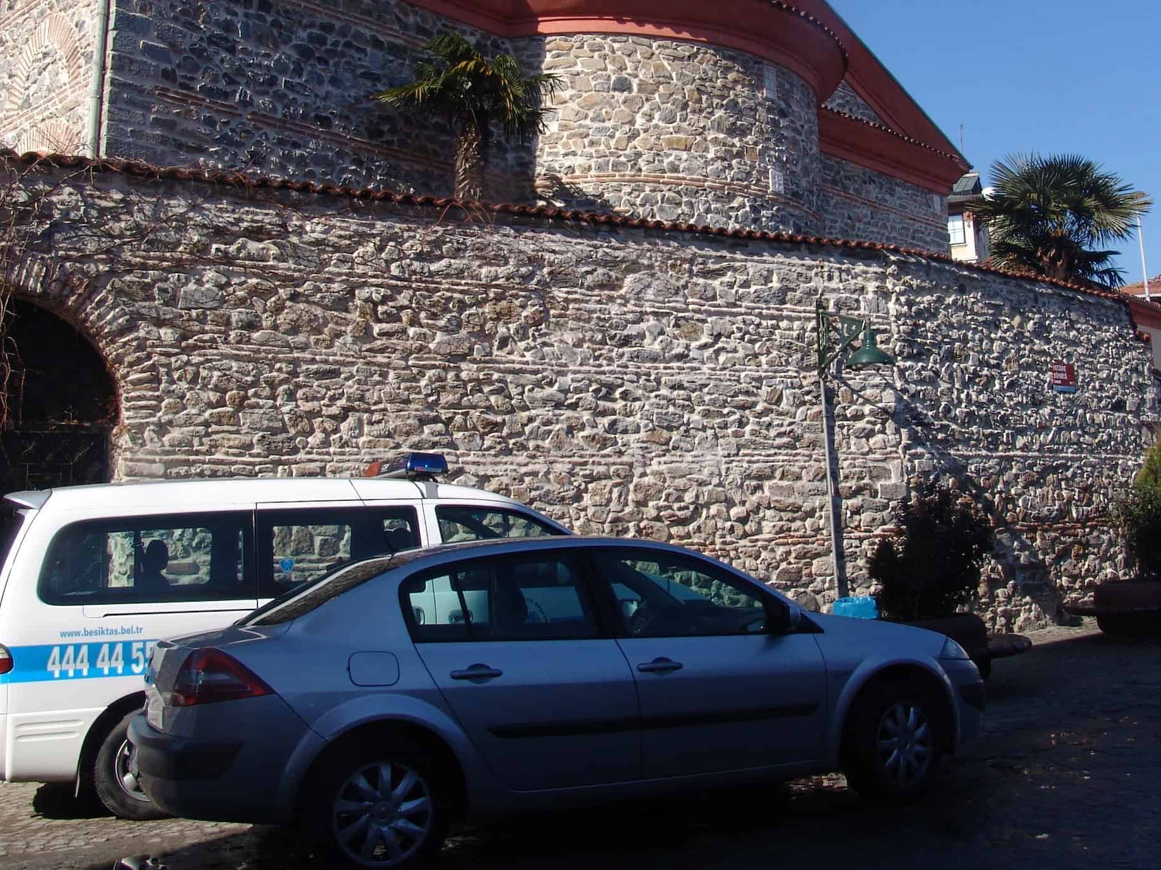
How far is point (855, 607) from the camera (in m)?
9.633
